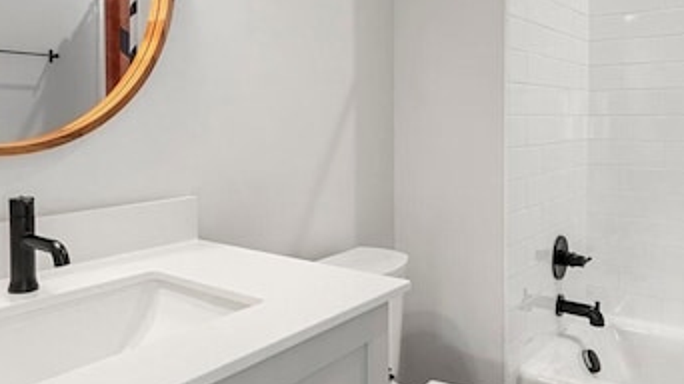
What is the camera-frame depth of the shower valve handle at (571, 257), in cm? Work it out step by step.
Edge pixels: (555, 238), (587, 264)
Real size across the line of sight ≈ 14.8 cm
Size in the image = √((587 − 555)² + (264 − 238)²) = 41 px
Focal length ≈ 610 px
Distance = focal length × real size ÷ size in the image = 610 × 14.8 ÷ 41 = 220.2 cm
